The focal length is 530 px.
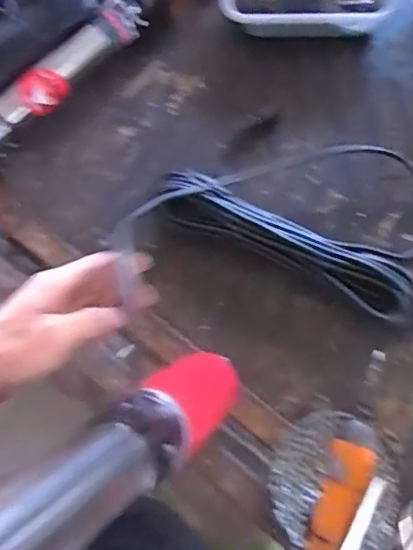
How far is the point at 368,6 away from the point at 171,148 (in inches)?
13.95

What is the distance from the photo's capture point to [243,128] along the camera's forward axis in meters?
0.718

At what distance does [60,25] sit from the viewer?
0.721 metres

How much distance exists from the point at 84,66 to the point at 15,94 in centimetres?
11.0

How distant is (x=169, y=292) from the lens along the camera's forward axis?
0.667 m

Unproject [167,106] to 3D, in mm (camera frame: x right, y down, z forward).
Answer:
(-55, -245, 754)

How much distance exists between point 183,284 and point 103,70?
355 mm

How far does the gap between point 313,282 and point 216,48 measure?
0.400 m

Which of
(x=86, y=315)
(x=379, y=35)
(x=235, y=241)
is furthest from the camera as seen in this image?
(x=379, y=35)

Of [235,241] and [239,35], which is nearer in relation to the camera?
[235,241]

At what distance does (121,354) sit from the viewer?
66.6cm

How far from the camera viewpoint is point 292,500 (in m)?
0.561

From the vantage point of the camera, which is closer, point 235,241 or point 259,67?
point 235,241

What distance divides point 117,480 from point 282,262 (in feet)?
1.120

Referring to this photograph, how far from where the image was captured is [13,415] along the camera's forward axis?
0.600 metres

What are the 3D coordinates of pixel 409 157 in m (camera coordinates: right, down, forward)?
(0.277, -0.160, 0.674)

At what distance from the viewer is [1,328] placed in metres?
0.382

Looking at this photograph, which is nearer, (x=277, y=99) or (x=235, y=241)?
(x=235, y=241)

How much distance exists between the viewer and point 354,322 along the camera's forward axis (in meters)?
0.622

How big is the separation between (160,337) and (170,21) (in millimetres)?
484

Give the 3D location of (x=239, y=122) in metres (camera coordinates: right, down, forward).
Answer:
(0.046, -0.214, 0.720)

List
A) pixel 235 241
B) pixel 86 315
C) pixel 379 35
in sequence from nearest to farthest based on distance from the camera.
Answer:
pixel 86 315 → pixel 235 241 → pixel 379 35

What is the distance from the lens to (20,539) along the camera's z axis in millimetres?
301
